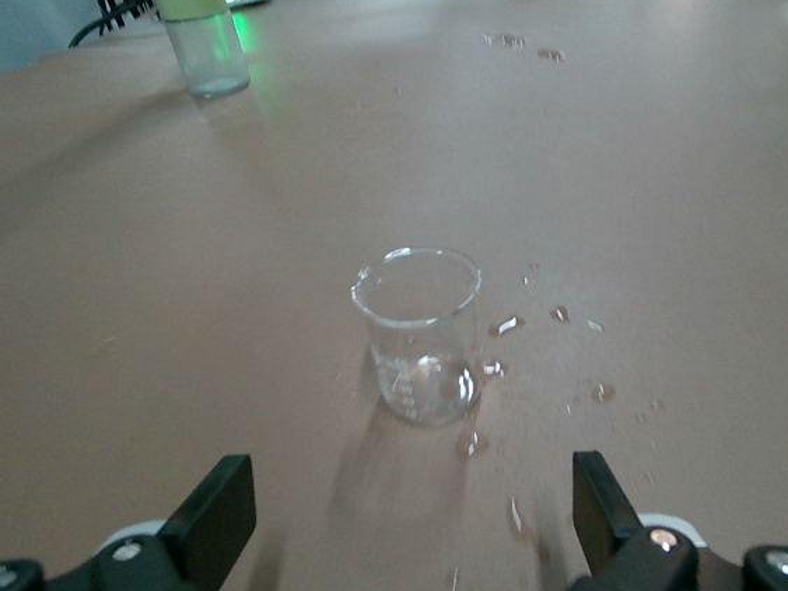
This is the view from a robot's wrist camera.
offset fingertips→the cup, gripper frame, all three axes
(in centimeters)
right 0.6 cm, up 2.2 cm, forward 13.6 cm

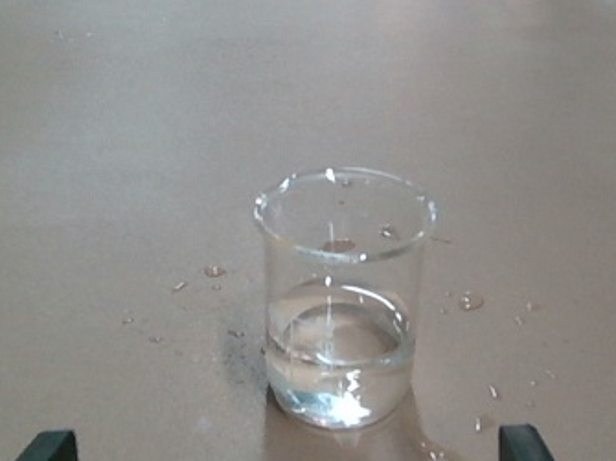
offset fingertips→the cup at (344, 230), gripper frame, all three axes
(in centimeters)
right 1.4 cm, up 3.4 cm, forward 7.4 cm

